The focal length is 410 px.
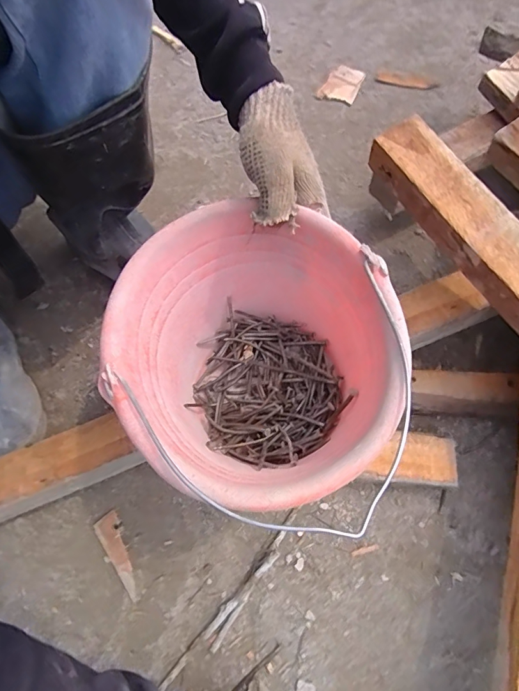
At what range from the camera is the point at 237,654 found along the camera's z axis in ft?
1.377

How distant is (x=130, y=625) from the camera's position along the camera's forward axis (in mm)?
432

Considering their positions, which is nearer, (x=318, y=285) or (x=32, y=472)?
(x=318, y=285)

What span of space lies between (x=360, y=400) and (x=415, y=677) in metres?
0.311

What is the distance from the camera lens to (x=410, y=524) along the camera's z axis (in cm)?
47.0

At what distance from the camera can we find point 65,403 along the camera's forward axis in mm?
525

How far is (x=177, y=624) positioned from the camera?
432 mm

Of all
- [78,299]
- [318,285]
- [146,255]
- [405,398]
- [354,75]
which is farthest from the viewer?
[354,75]

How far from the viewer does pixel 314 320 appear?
0.438 m

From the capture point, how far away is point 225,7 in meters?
0.323

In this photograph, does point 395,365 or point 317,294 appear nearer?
point 395,365

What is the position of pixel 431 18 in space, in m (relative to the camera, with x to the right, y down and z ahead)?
(0.374, -0.710, 0.880)

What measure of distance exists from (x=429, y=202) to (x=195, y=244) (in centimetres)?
23.3

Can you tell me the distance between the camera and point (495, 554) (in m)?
0.460

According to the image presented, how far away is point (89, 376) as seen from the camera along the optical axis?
0.538 meters

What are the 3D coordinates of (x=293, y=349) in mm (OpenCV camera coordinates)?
(37, 4, 452)

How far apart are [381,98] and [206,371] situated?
64.8cm

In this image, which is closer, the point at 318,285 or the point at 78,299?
the point at 318,285

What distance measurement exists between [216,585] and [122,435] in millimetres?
193

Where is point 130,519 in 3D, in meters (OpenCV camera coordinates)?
(-0.149, 0.201, 0.469)

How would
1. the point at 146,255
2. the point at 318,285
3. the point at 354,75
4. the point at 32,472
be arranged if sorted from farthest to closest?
1. the point at 354,75
2. the point at 32,472
3. the point at 318,285
4. the point at 146,255

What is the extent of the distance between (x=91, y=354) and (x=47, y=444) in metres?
0.140

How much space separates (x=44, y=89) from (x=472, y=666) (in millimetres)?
642
